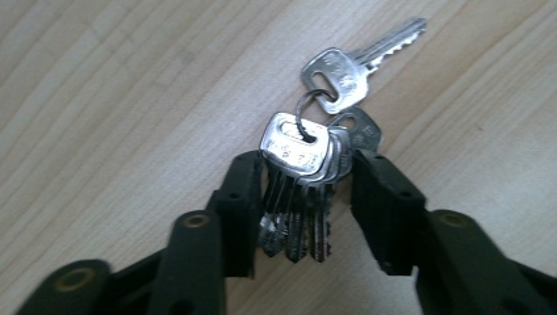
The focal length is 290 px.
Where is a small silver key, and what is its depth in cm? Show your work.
Location: (344, 68)
Endpoints: (330, 84), (417, 18)
Apparent span = sqrt((417 - 330)**2 + (84 - 18)**2) = 109 px
Real span ~ 4.2 cm
Depth = focal length * real span / apparent span = 290 * 4.2 / 109 = 11.2 cm
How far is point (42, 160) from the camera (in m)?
0.114
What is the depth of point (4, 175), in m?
0.114
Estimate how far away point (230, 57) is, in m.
0.111
